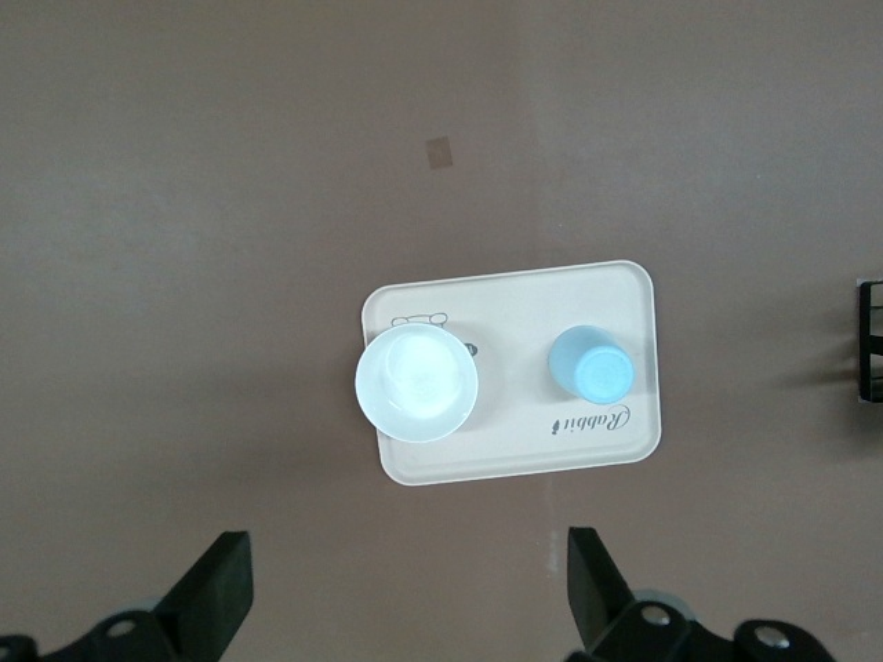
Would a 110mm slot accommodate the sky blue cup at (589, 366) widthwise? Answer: Yes
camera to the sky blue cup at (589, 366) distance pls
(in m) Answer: 0.487
